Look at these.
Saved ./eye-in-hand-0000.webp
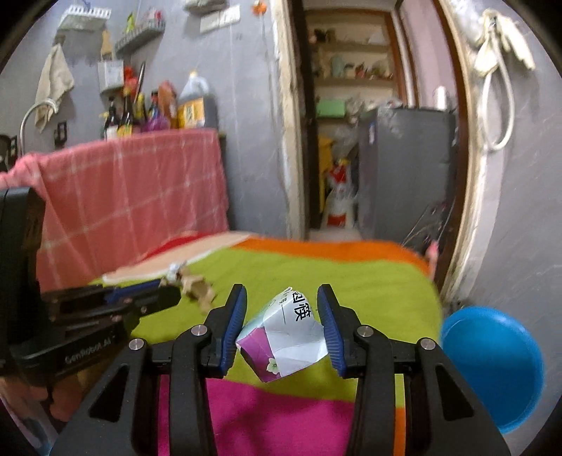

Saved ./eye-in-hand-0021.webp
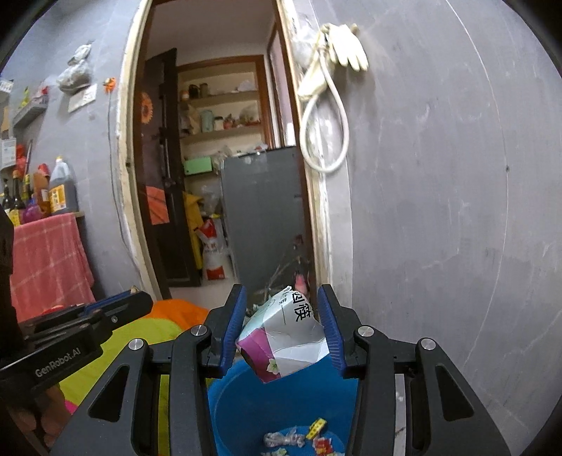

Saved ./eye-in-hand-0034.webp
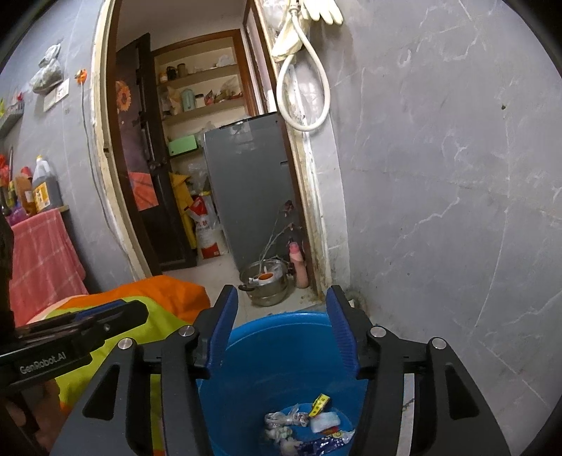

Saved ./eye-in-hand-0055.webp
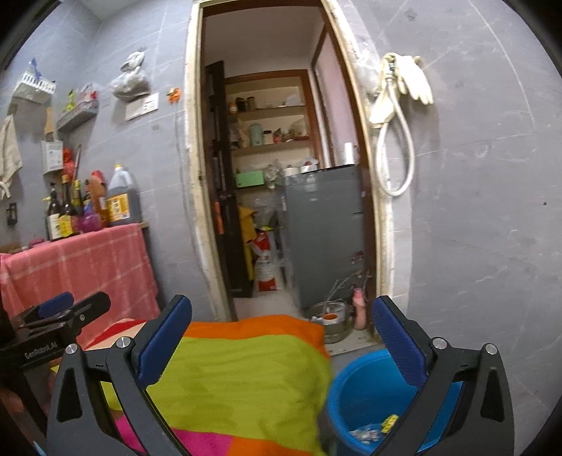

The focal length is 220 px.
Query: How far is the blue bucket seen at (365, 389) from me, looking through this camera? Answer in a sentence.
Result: Relative to the camera, the blue bucket seen at (365, 389) sits at a depth of 35.8 cm.
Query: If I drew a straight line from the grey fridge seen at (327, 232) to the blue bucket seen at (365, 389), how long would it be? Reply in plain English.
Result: Straight-line distance, the grey fridge seen at (327, 232) to the blue bucket seen at (365, 389): 89.0 cm.
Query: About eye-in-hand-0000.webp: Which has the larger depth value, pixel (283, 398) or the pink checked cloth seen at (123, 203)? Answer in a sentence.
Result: Checking pixel (283, 398) against the pink checked cloth seen at (123, 203), the farther from the camera turns out to be the pink checked cloth seen at (123, 203).
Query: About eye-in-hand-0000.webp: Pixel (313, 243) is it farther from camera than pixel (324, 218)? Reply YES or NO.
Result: NO
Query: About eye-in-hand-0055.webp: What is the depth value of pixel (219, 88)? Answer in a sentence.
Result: Measured from the camera, pixel (219, 88) is 144.0 cm away.
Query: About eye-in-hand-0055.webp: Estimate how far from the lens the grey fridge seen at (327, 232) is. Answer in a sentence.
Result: The grey fridge seen at (327, 232) appears at a camera distance of 117.0 cm.
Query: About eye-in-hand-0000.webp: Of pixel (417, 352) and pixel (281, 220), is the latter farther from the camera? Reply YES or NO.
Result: YES
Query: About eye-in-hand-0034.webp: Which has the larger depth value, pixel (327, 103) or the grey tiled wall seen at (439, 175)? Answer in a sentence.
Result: Of pixel (327, 103) and the grey tiled wall seen at (439, 175), the camera is farther from pixel (327, 103).
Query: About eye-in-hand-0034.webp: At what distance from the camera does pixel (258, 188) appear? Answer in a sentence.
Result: Pixel (258, 188) sits 108.5 cm from the camera.
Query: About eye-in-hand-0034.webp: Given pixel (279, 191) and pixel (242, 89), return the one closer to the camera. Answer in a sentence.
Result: Between pixel (279, 191) and pixel (242, 89), the one closer to the camera is pixel (279, 191).
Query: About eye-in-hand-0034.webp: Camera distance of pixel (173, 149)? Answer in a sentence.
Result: Pixel (173, 149) appears at a camera distance of 155.9 cm.
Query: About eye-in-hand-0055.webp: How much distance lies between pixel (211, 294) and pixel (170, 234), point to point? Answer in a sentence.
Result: The direct distance between pixel (211, 294) and pixel (170, 234) works out to 28.7 cm.
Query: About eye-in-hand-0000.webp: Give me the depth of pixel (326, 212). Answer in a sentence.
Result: Pixel (326, 212) sits 166.4 cm from the camera.
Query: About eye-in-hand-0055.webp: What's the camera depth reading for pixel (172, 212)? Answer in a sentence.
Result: The distance between the lens and pixel (172, 212) is 75.0 cm.
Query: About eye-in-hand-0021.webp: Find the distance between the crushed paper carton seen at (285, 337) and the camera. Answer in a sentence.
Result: The scene depth at the crushed paper carton seen at (285, 337) is 9.0 cm.
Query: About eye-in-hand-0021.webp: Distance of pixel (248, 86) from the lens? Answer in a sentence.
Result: Looking through the camera, pixel (248, 86) is about 174.1 cm away.
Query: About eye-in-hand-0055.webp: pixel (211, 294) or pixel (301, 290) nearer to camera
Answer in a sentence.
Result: Of the two, pixel (211, 294) and pixel (301, 290), the one nearest the camera is pixel (211, 294).
